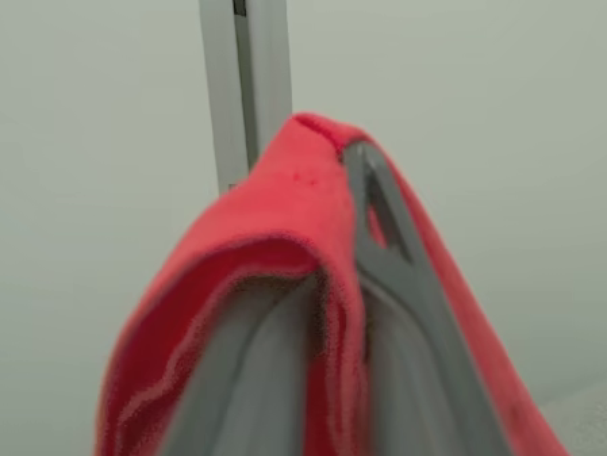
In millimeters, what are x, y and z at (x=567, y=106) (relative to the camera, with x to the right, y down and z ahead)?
(316, -145, 769)

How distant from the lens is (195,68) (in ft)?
1.953

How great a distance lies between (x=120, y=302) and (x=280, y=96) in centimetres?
24.9

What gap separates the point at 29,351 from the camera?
62.8 centimetres

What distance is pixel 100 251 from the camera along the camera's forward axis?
24.46 inches

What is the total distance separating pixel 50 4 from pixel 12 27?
3.6 cm

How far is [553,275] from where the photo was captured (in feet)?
2.781

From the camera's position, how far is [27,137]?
0.562 m

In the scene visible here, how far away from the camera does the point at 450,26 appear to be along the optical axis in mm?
678

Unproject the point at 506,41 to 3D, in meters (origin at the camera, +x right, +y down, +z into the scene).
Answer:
(0.226, -0.207, 0.708)

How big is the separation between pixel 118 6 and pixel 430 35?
1.046 feet

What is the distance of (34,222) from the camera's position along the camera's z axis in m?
0.590

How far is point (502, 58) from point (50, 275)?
51.7 centimetres

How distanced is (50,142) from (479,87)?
0.448 metres

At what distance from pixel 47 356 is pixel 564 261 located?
0.613m

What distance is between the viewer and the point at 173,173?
0.621m

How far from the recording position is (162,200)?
2.056ft

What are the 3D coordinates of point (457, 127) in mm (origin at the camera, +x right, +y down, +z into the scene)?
(172, -112, 723)
